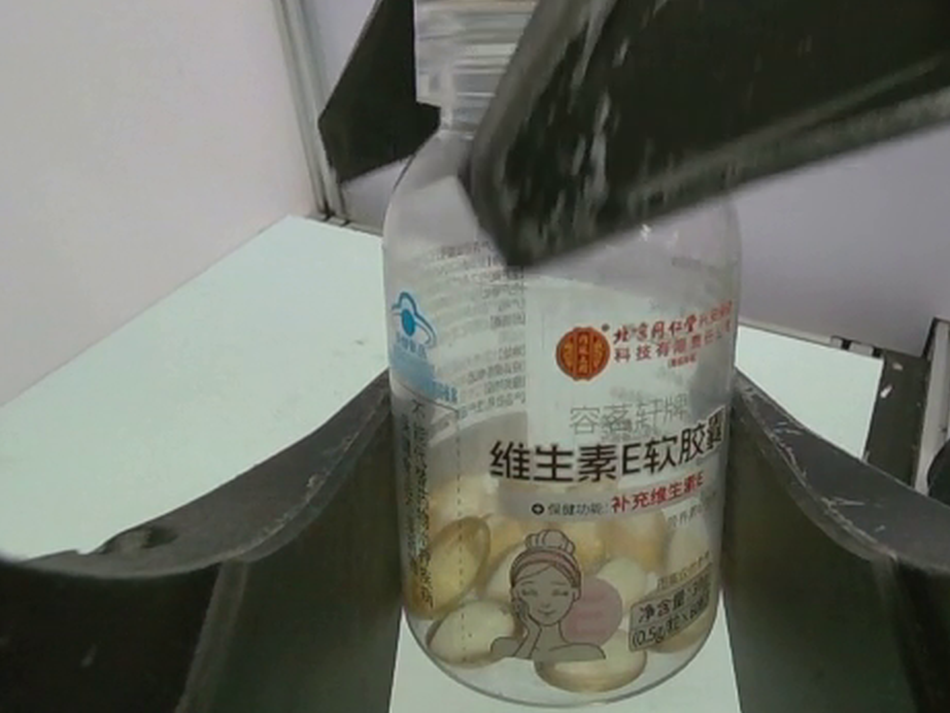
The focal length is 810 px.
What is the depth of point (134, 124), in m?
0.76
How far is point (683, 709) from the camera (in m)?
0.48
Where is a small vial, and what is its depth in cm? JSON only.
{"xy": [561, 388], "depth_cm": 10.3}
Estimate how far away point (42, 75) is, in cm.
66.7
